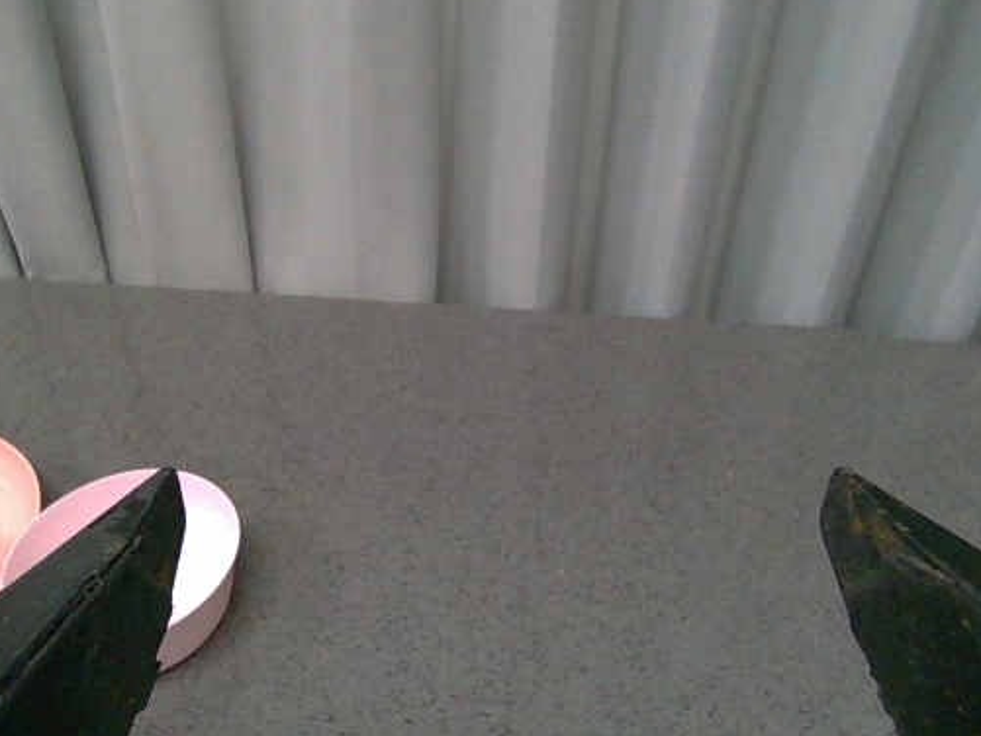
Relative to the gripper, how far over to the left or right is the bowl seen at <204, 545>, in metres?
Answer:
left by 0.132
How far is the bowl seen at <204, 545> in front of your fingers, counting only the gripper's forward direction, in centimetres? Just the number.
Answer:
23.6
